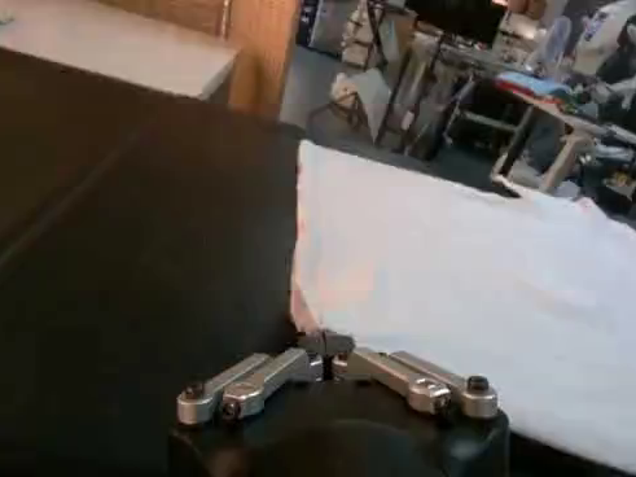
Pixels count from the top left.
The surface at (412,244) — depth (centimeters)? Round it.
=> 47 cm.
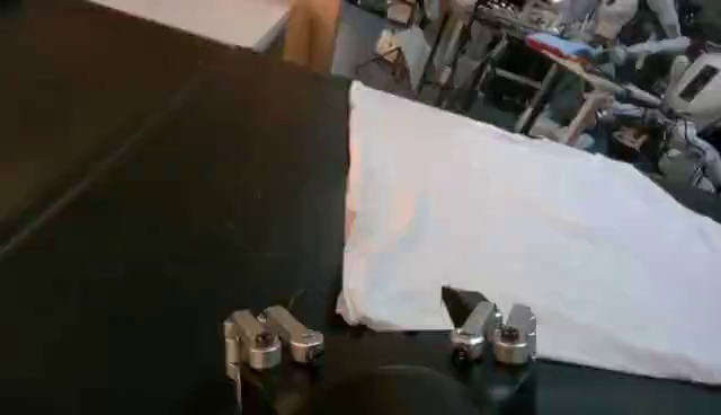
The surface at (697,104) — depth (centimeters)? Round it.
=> 178 cm.
